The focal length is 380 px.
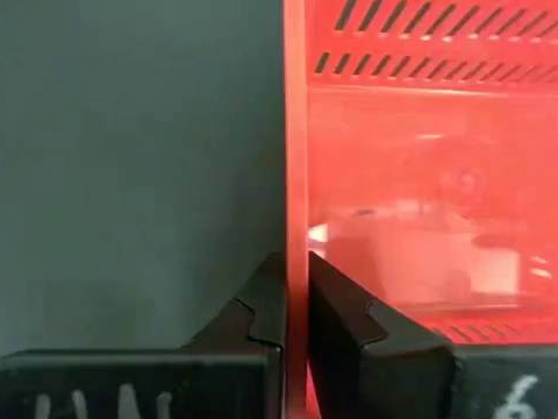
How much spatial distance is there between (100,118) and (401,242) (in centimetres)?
13.3

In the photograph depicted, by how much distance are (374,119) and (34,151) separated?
13.8cm

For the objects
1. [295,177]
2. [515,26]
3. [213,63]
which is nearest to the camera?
[295,177]

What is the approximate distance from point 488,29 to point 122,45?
0.14m

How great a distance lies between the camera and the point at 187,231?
0.14 metres

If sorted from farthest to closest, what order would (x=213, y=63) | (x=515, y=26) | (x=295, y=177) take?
(x=213, y=63) → (x=515, y=26) → (x=295, y=177)

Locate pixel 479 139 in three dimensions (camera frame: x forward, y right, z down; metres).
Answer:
(0.167, 0.087, -0.031)

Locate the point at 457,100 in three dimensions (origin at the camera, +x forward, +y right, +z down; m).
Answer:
(0.167, 0.078, -0.048)

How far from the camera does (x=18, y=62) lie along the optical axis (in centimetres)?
14.9

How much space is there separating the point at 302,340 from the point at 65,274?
0.10 m

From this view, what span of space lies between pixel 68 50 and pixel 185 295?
0.368ft

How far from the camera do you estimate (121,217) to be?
0.14 m

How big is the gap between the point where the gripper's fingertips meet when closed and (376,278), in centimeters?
5.6

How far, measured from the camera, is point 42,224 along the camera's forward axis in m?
0.14

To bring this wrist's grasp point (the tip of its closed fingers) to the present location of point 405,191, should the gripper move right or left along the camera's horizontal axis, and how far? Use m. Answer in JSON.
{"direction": "right", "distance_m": 0.046}

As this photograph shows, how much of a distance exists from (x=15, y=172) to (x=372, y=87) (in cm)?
14.7

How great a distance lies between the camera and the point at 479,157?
0.17 meters

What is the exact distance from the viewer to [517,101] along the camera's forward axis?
17.1 cm

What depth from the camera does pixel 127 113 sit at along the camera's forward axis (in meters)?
0.15

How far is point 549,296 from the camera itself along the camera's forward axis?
16.6 cm

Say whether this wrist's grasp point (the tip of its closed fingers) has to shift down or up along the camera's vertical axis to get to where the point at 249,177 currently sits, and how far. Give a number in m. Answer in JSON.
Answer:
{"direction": "up", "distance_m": 0.031}

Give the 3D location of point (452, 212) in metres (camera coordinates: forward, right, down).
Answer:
(0.162, 0.073, 0.001)

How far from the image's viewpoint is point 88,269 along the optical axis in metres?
0.14

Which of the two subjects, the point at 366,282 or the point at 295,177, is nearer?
the point at 295,177

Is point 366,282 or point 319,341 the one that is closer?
point 319,341

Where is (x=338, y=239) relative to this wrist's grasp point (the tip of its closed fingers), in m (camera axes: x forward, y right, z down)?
(0.044, 0.017, -0.006)

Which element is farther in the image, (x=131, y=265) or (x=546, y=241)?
(x=546, y=241)
